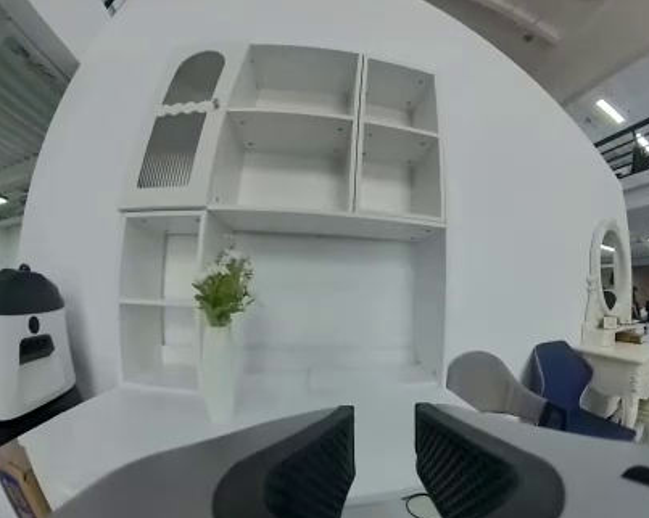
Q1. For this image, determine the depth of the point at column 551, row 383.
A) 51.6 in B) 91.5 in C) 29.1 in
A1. C

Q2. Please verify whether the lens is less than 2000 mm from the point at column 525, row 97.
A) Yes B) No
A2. A

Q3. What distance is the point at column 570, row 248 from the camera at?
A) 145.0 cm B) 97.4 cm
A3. B

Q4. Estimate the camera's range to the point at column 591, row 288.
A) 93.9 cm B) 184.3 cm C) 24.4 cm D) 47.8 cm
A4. A

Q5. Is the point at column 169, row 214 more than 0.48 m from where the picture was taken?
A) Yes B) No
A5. A

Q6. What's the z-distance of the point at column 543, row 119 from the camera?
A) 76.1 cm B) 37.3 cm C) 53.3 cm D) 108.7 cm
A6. D

